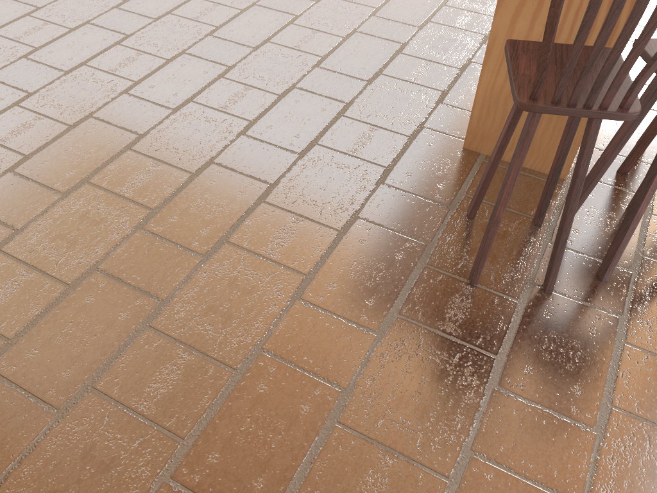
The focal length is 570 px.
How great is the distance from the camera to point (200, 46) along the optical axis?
3.70 m

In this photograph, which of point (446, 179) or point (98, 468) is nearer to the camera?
point (98, 468)

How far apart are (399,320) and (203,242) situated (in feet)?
3.02

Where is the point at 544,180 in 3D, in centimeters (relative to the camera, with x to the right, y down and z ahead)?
(107, -33, 283)

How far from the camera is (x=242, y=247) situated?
2484 millimetres

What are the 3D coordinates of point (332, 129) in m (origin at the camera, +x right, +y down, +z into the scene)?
(0.02, -0.63, 3.09)

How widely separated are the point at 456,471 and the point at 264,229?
1292 millimetres

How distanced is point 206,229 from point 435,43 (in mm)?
2166

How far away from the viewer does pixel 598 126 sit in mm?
1867

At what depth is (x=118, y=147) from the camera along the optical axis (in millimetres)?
2950

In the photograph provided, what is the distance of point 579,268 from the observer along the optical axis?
2.44 meters

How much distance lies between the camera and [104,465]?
1.82 m

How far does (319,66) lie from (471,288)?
74.2 inches

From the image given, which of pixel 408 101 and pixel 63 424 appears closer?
pixel 63 424

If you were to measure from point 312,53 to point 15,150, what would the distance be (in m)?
1.84

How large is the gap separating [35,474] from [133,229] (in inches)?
43.1

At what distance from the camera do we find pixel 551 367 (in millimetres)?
2098

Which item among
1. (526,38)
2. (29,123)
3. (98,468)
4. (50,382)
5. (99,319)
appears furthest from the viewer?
(29,123)

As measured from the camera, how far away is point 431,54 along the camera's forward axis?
368 cm

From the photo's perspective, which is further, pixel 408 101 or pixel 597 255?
pixel 408 101

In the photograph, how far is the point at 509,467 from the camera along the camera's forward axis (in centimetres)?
184

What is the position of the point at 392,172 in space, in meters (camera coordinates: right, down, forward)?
(0.32, -0.37, 2.86)

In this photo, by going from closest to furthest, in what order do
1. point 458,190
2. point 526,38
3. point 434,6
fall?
point 526,38, point 458,190, point 434,6
